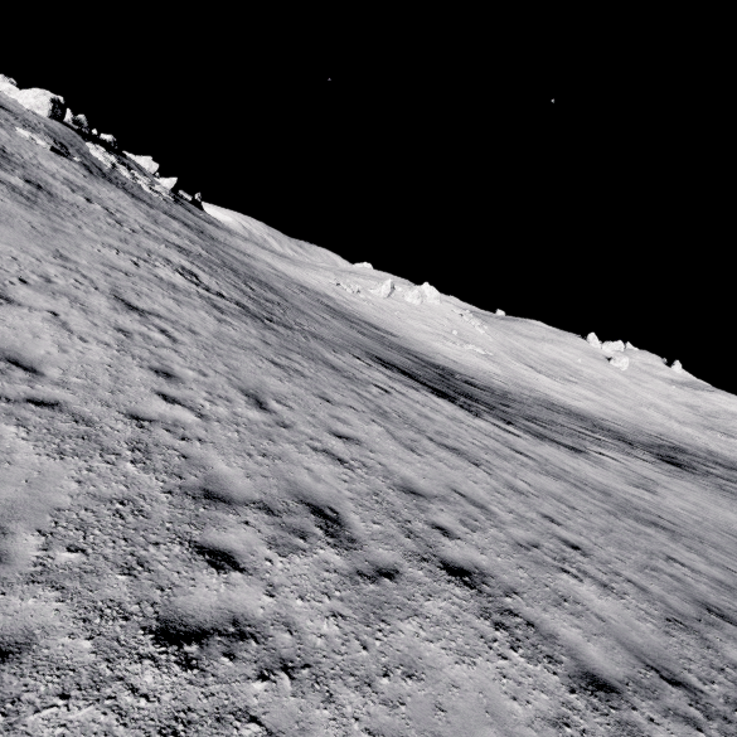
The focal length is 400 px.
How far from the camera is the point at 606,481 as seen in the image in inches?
620

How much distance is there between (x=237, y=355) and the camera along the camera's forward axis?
38.5 feet

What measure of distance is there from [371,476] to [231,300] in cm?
1279

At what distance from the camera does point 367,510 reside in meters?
6.98

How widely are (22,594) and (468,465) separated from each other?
957 centimetres

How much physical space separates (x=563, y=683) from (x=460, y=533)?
2783mm

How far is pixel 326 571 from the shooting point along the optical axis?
5269 millimetres

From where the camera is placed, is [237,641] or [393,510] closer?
[237,641]

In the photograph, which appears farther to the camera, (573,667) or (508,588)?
(508,588)

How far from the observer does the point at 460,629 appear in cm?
518

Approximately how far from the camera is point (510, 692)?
179 inches

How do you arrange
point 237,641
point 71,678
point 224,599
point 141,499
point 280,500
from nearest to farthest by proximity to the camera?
point 71,678 → point 237,641 → point 224,599 → point 141,499 → point 280,500

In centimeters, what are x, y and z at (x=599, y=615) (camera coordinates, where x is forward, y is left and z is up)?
(667, -395, -423)

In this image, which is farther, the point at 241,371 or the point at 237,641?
the point at 241,371

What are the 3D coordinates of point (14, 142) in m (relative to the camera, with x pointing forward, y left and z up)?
(25.90, 21.79, 13.87)

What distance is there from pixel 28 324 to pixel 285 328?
9.90 m

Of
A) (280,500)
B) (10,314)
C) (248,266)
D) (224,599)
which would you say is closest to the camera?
(224,599)

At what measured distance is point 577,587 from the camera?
23.8 feet

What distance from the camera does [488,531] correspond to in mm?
8009

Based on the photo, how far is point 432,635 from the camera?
491cm

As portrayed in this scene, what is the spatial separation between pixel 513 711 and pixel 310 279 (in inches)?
1712

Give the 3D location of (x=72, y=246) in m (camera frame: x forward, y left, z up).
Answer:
(14.85, 10.56, 4.35)

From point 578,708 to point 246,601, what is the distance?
419cm
